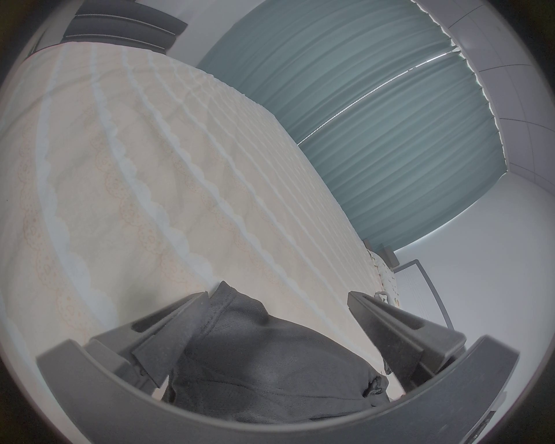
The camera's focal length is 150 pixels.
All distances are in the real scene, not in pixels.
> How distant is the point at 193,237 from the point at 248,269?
3 in
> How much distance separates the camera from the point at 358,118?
44 in
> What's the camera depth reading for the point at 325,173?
58 in
